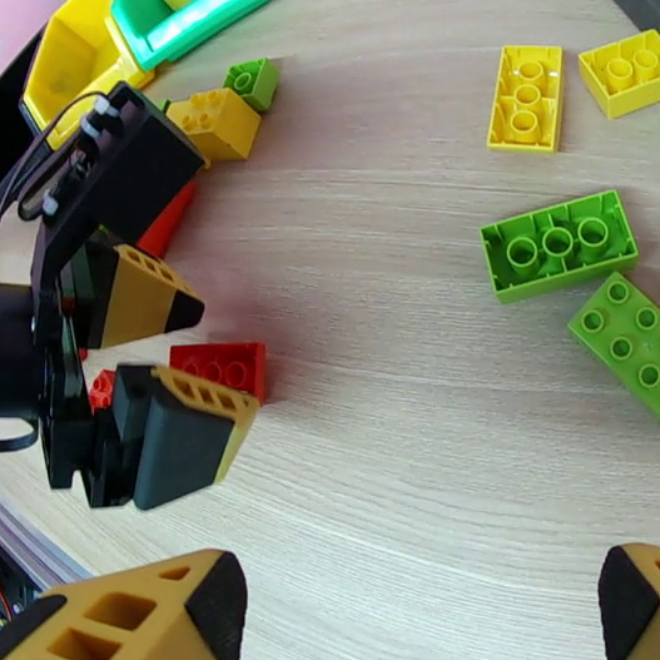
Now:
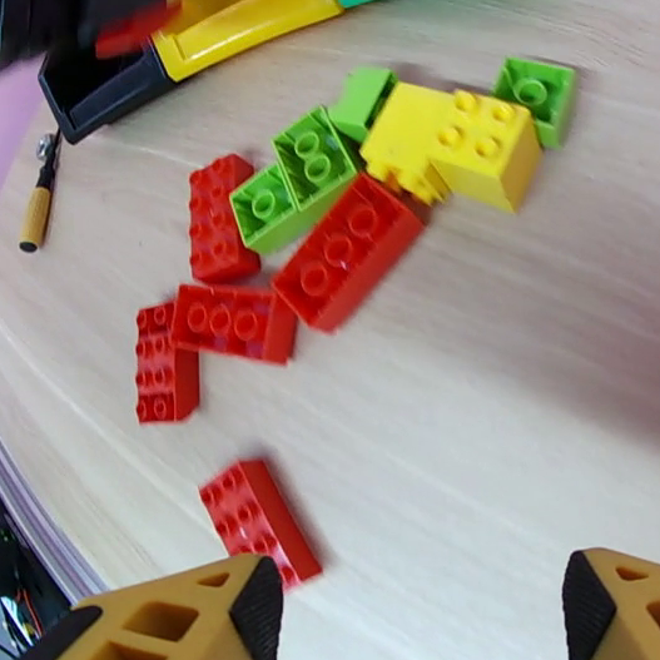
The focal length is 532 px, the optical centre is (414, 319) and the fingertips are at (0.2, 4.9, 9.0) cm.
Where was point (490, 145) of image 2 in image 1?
[206, 116]
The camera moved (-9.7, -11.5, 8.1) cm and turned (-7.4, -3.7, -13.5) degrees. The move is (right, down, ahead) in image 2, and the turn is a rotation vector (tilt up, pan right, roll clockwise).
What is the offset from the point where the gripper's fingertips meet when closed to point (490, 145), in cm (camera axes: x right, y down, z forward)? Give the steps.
Same point in image 1: (206, 116)
Lens distortion: too large to triangulate
Estimated depth ≈ 18.5 cm
Right of the camera ≈ 2.8 cm
Down from the camera ≈ -6.3 cm
From the fingertips = (right, down, depth) − fingertips = (2.8, -6.3, 18.5) − (0.2, 4.9, 9.0) = (2.6, -11.2, 9.5) cm
Would the fingertips close on that exact spot? no
